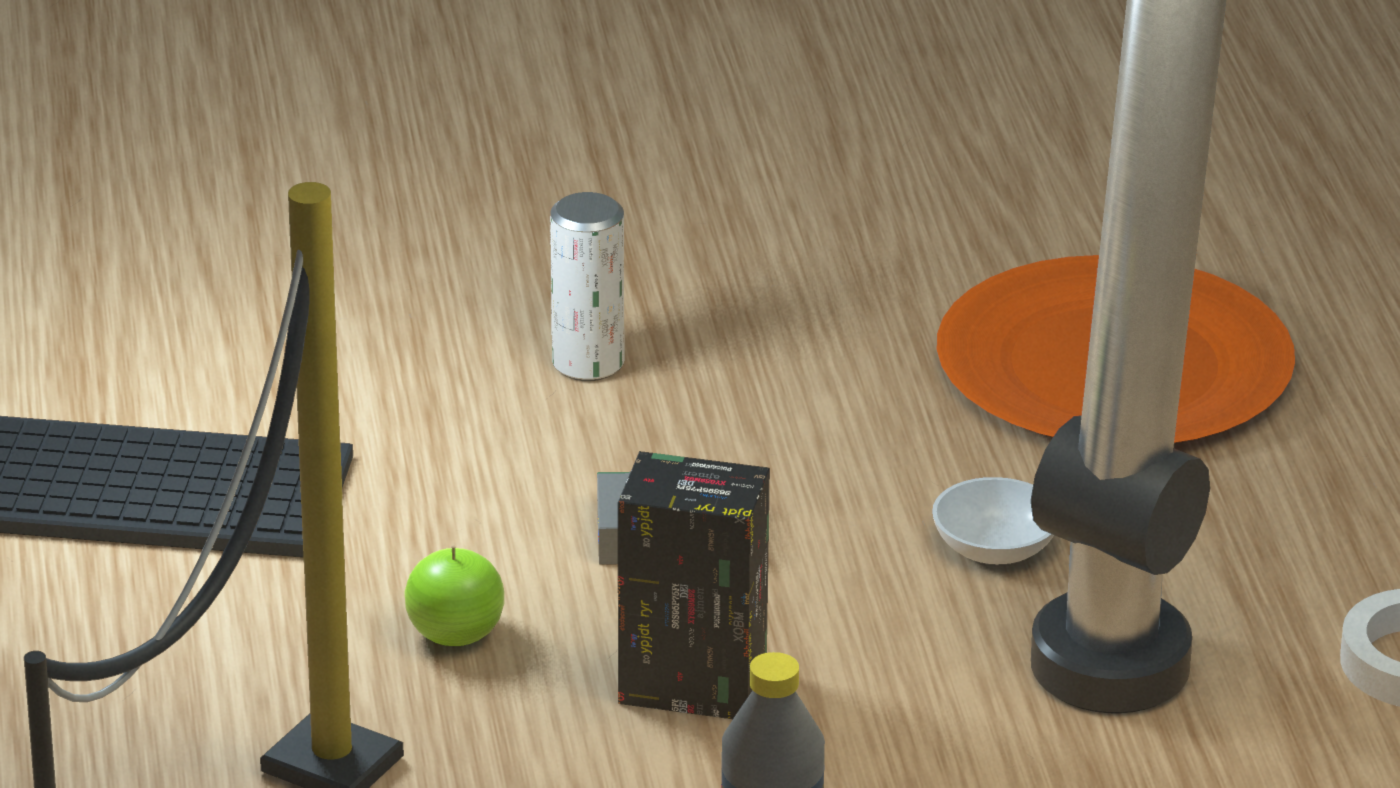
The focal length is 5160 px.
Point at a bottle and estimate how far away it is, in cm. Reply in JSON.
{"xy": [773, 732], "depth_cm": 315.1}
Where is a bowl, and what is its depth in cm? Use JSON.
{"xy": [989, 520], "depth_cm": 361.1}
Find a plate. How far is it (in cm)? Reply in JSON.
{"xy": [1045, 341], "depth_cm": 381.3}
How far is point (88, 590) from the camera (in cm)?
354.2
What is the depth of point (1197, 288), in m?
3.860
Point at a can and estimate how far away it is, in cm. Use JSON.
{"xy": [587, 286], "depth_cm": 372.2}
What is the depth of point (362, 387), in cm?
376.1
